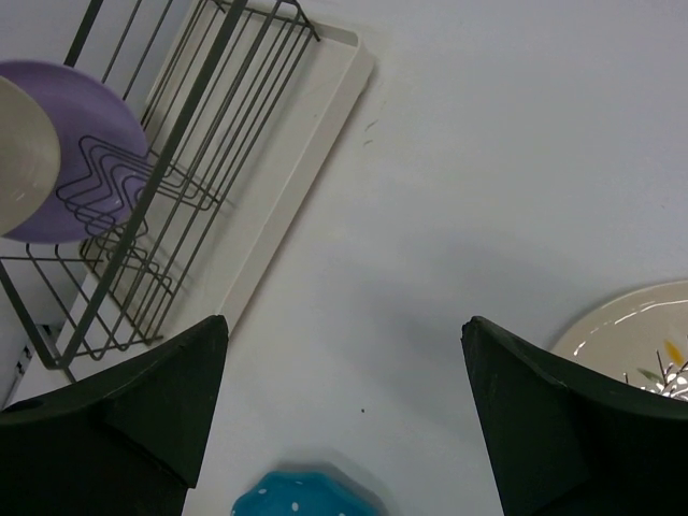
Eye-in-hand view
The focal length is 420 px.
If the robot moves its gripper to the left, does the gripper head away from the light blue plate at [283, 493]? No.
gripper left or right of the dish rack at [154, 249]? Right.
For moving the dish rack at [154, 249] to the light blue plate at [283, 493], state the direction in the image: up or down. Down.
